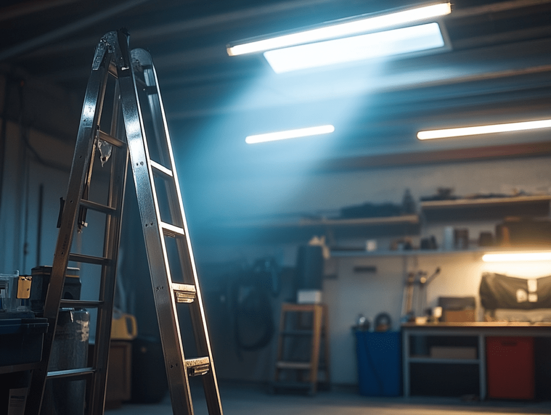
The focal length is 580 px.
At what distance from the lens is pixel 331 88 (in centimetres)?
588

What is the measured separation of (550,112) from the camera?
253 inches

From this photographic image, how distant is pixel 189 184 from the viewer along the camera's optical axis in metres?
8.38

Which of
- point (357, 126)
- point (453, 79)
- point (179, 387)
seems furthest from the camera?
point (357, 126)

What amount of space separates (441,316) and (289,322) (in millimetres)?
2008

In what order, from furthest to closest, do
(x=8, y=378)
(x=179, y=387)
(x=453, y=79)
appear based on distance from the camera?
1. (x=453, y=79)
2. (x=8, y=378)
3. (x=179, y=387)

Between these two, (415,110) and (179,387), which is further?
(415,110)

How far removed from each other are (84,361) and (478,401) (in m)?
4.42

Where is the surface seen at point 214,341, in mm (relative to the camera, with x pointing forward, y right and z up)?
(7887, -816, -1807)

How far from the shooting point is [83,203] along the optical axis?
2.76m

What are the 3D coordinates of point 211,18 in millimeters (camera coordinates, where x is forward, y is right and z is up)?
(4539, -495, 1470)

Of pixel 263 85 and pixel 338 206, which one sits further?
pixel 338 206

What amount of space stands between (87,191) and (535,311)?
5634 millimetres

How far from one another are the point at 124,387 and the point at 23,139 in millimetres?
2633

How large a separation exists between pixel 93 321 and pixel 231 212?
8.14 feet

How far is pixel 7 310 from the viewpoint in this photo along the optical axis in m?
2.68

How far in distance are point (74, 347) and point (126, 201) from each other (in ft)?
14.8

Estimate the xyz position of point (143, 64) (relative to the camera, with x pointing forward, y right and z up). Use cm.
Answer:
(307, -69, 75)

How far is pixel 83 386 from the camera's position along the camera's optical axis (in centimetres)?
321

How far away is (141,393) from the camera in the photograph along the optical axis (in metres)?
5.89

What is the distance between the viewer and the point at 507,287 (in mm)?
6746

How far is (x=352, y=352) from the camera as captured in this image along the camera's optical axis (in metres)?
7.38

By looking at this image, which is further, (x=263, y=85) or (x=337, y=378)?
(x=337, y=378)
